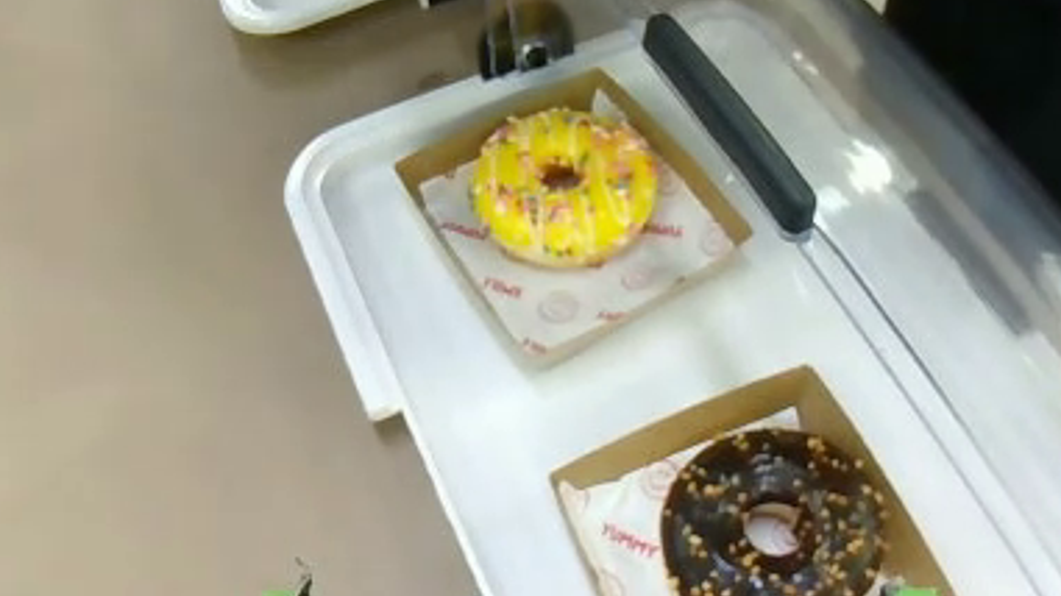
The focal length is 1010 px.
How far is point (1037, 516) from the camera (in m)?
0.246
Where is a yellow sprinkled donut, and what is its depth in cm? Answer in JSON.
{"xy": [563, 179], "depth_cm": 50.7}
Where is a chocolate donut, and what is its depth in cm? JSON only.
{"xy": [781, 472], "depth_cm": 41.2}
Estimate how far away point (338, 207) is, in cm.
52.8
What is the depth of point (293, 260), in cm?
52.7
